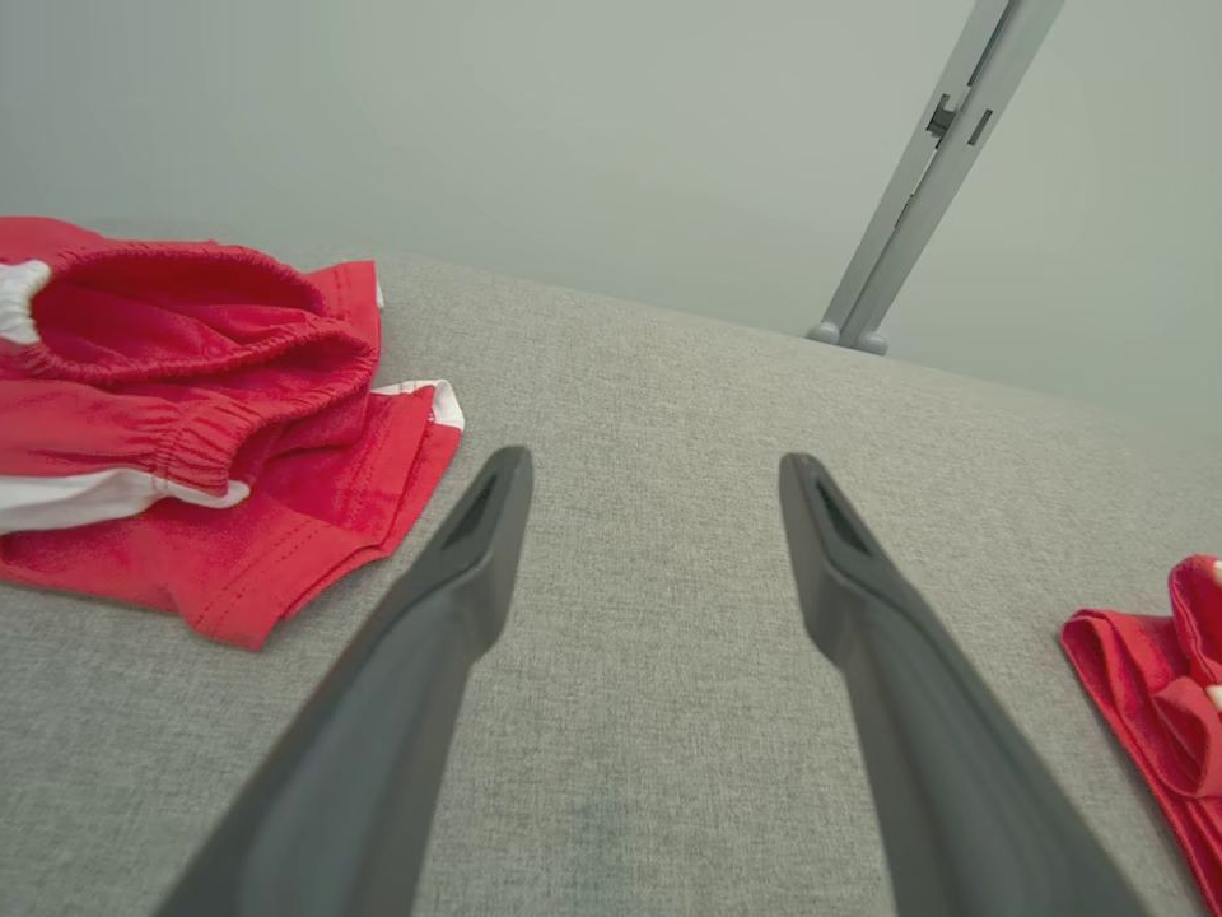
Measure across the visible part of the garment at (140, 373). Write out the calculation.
Physical size ≈ 10.7 cm
Endpoints: (111, 596), (158, 241)
Size in the image = √((158 − 111)² + (596 − 241)²) = 358 px
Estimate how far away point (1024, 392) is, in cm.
43.4
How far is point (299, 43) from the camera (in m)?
0.529
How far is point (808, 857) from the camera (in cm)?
16.6
